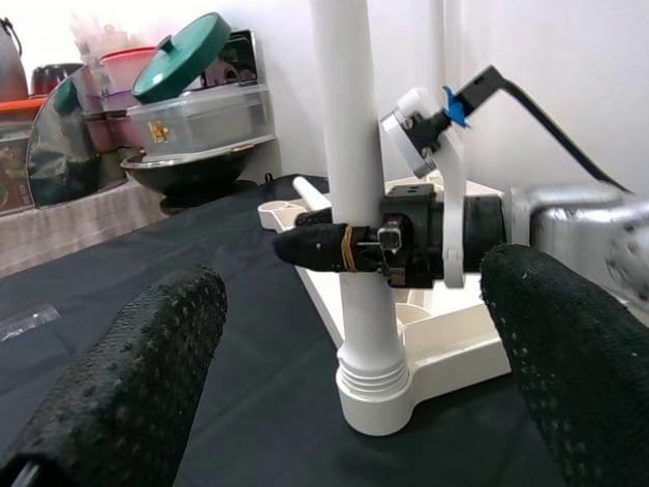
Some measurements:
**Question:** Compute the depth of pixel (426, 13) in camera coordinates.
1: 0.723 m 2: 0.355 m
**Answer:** 1

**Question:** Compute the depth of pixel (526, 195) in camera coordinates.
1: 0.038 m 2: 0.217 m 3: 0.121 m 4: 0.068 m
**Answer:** 2

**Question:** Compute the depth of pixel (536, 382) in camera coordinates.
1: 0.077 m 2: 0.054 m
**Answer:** 1

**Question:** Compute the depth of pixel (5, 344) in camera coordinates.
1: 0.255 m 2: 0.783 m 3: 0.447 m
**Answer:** 3

